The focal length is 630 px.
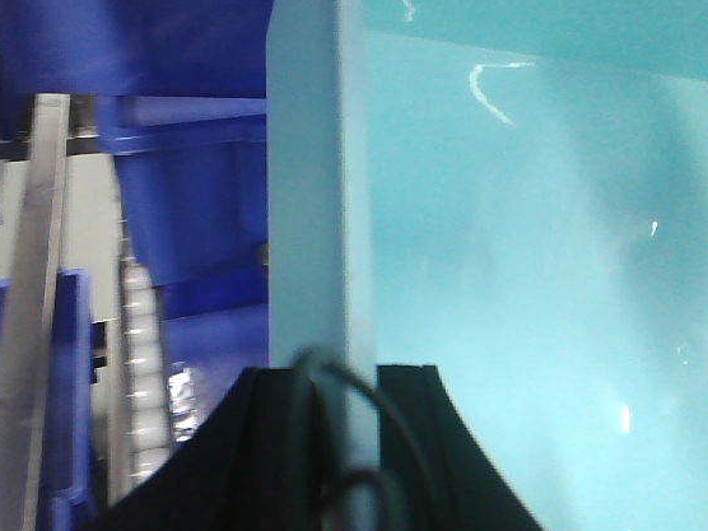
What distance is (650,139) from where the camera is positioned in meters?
0.243

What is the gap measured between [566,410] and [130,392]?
1.366ft

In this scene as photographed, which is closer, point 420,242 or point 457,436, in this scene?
point 457,436

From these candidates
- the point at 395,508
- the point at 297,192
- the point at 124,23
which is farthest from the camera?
the point at 124,23

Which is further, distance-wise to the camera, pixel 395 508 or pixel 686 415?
pixel 686 415

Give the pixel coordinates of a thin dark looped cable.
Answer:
[375, 400]

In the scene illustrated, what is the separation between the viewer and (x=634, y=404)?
0.220 metres

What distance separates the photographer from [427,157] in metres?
0.218

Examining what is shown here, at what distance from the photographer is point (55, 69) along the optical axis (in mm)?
427

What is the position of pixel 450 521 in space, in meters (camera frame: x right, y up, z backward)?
(0.011, -0.030, -0.077)

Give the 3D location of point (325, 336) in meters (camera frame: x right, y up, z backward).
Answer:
(-0.006, -0.014, -0.122)

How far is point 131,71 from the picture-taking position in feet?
1.448

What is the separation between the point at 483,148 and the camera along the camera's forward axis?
0.711 ft

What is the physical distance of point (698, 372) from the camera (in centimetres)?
24.3

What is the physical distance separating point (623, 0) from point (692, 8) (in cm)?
3.1

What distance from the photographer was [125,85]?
0.449m

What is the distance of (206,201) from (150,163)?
57mm

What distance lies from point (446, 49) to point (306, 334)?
14.0 cm
